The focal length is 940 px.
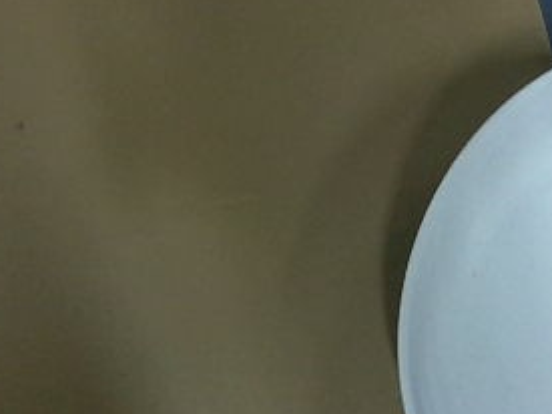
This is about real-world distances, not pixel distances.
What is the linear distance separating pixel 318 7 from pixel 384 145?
5.2 centimetres

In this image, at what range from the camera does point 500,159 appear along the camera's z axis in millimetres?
322

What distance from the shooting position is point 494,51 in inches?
12.71

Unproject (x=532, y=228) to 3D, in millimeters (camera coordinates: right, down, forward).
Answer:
(93, 8, 333)

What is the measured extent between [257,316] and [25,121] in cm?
9.7

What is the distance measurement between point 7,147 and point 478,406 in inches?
7.23

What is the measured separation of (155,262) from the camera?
0.31 metres

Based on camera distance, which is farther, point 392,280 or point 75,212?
point 392,280

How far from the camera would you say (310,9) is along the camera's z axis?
0.31 metres

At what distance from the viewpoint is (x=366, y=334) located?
12.91 inches

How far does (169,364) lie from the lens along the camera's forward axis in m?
0.32

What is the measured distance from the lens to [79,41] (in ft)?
0.96

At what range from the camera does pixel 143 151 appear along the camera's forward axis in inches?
11.92

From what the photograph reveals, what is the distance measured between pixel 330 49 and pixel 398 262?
0.255ft

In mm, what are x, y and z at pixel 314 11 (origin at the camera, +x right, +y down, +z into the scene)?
(13, -65, 307)

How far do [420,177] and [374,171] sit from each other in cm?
1.7

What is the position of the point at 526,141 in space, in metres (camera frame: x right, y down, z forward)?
(0.088, -0.023, 0.324)

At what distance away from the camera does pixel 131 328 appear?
31.0 cm

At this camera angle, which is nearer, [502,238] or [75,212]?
[75,212]

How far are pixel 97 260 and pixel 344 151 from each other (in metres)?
0.09
